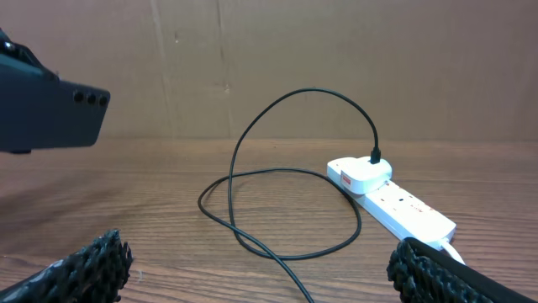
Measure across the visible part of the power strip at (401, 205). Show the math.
Actual size ≈ 5.8 cm
Edges: (384, 225), (412, 194)
Apparent size = √((412 - 384)² + (225 - 194)²) = 42 px
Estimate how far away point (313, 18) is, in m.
0.524
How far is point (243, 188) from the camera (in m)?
0.460
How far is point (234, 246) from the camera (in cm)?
34.3
